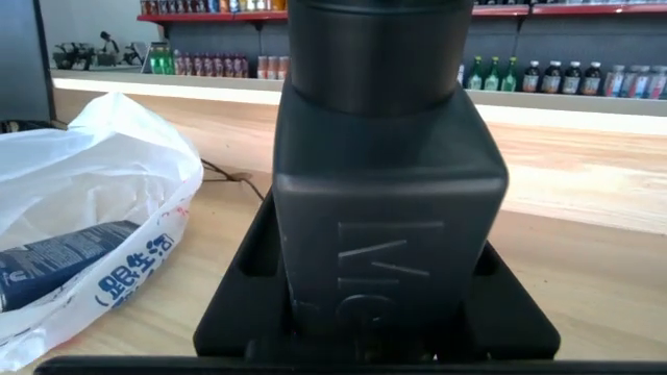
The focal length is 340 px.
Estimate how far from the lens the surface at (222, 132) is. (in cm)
around 63.2cm
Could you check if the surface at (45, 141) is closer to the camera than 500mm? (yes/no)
yes
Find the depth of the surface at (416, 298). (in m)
around 0.071m
